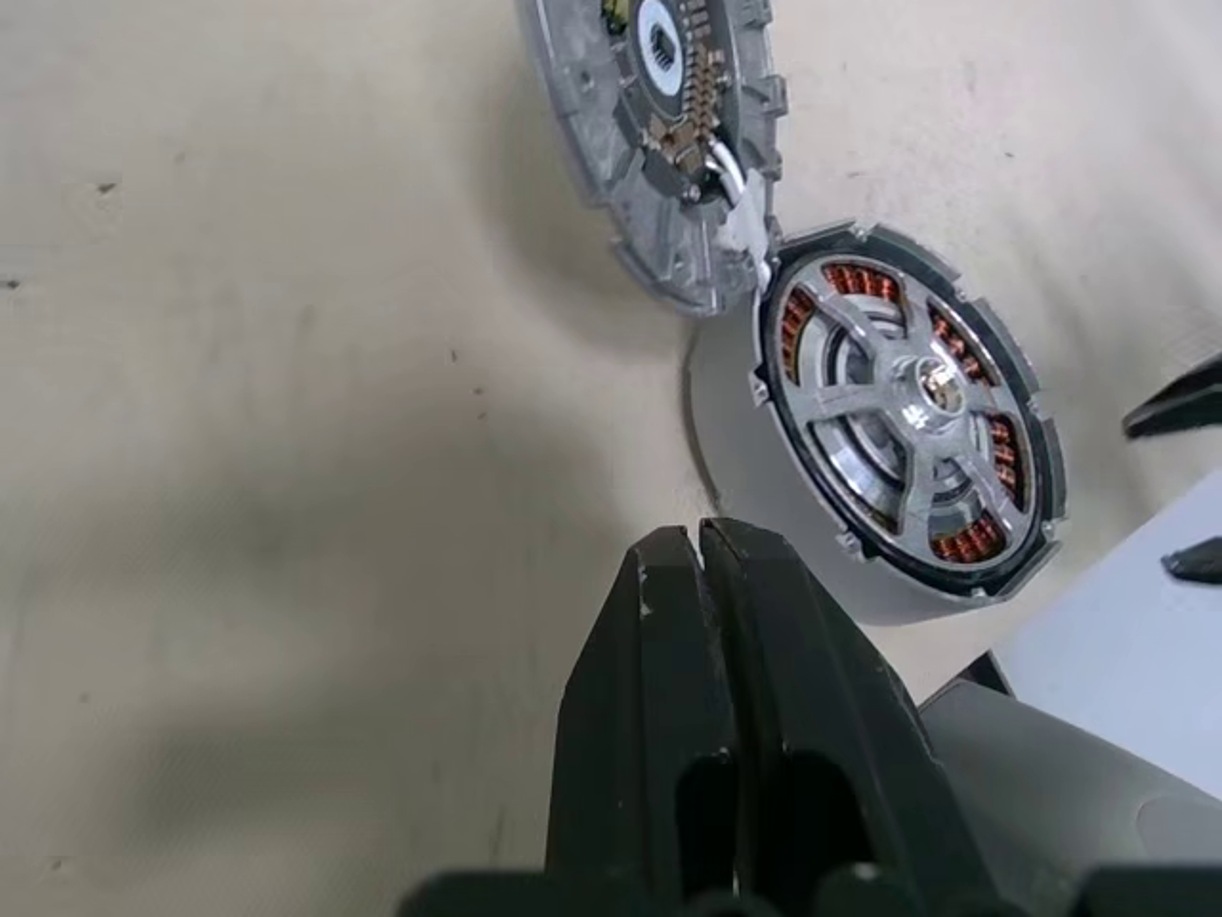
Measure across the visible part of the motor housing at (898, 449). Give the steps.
Physical size ~ 8.1 cm
Endpoints: (753, 311), (1031, 576)
Size in pixels = sqrt((1031 - 753)**2 + (576 - 311)**2) = 384 px
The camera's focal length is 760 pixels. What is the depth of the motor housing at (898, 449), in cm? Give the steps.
Depth = focal length * physical size / size in pixels = 760 * 8.1 / 384 = 16.0 cm
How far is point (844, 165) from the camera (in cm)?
22.9
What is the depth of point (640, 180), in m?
0.118
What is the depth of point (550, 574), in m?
0.139
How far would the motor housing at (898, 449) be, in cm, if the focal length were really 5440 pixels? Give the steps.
Depth = focal length * physical size / size in pixels = 5440 * 8.1 / 384 = 114.8 cm
